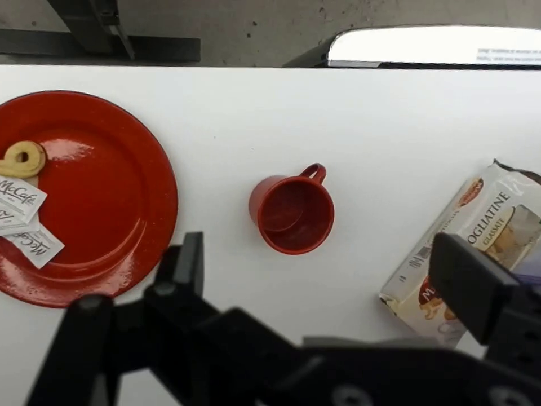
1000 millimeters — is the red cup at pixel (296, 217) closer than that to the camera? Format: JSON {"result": true}
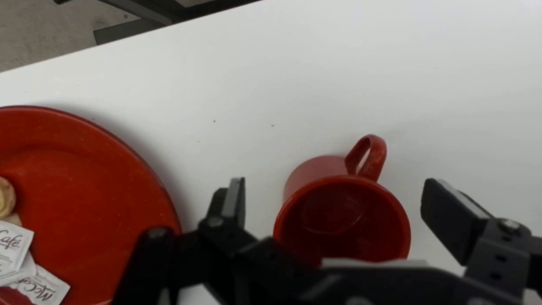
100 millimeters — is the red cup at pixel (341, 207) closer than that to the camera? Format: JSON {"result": false}
